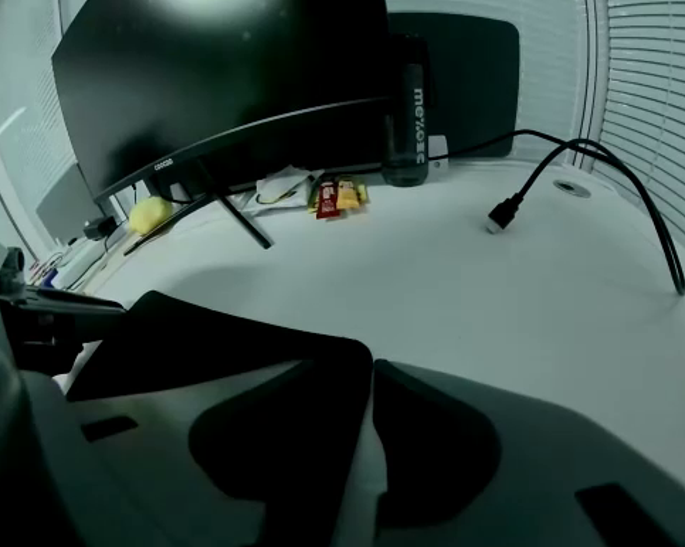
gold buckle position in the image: No gold buckle visible.
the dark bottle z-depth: 22.2 cm.
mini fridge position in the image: Not in view.
